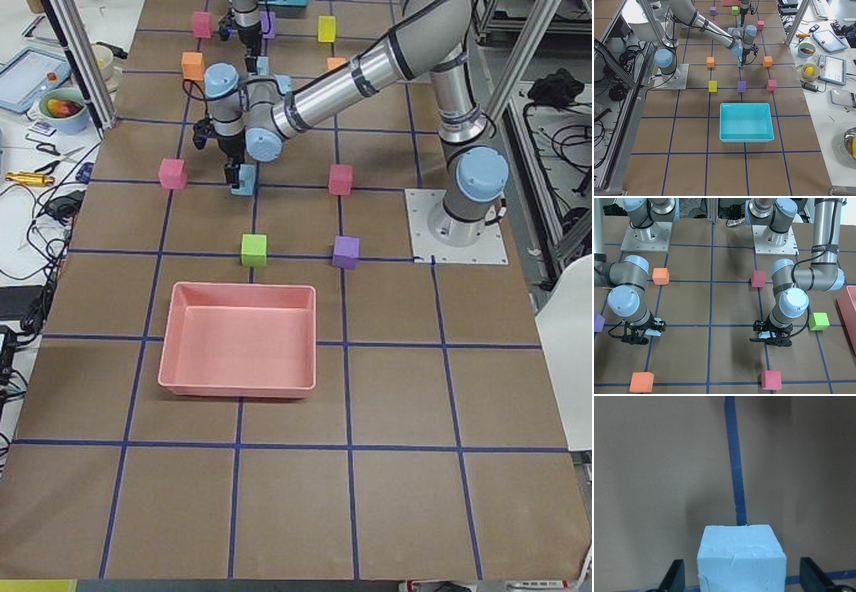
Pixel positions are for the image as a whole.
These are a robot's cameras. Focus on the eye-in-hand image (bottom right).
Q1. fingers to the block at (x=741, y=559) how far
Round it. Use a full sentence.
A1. The separation between the fingertips and the block at (x=741, y=559) measures 4cm.

